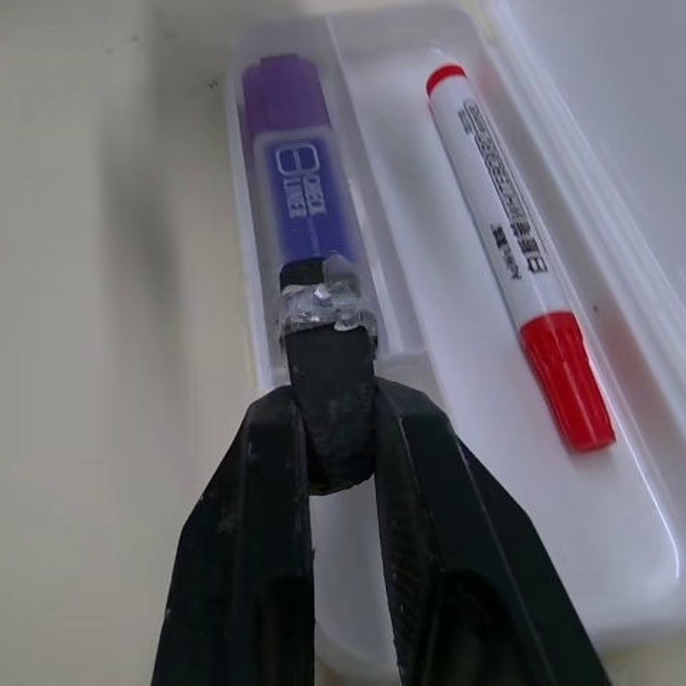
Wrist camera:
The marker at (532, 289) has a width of 13 mm.
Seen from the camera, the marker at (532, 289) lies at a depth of 139 mm.
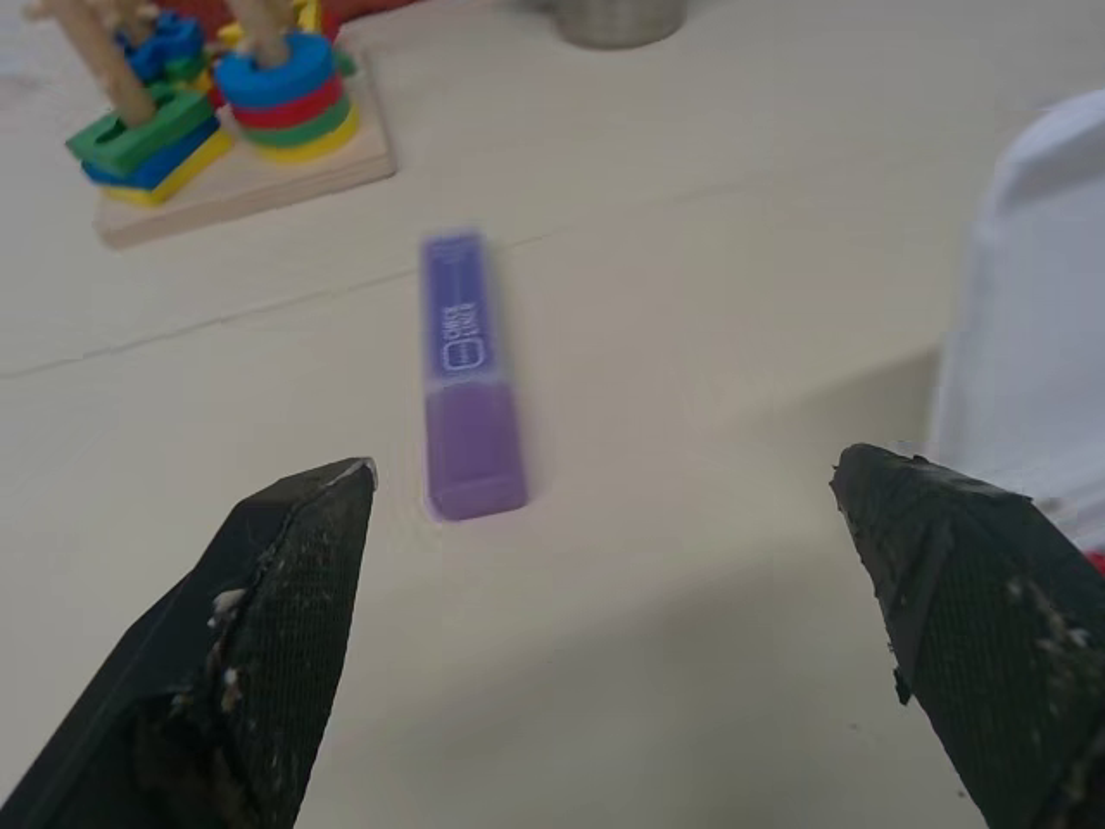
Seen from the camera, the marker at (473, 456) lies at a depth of 184 mm.
